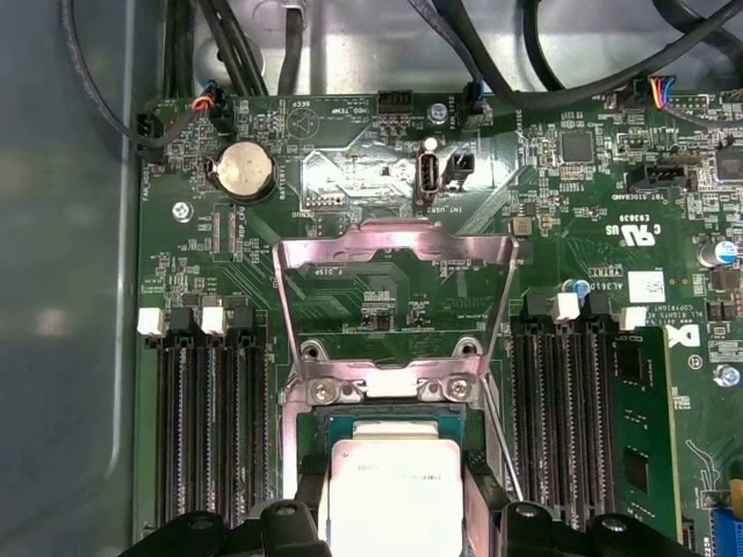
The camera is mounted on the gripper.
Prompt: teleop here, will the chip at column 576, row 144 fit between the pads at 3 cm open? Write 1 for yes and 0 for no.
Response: 1

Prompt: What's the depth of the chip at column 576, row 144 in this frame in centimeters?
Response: 17.1

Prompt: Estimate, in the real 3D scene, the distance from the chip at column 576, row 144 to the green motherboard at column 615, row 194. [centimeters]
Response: 2.4

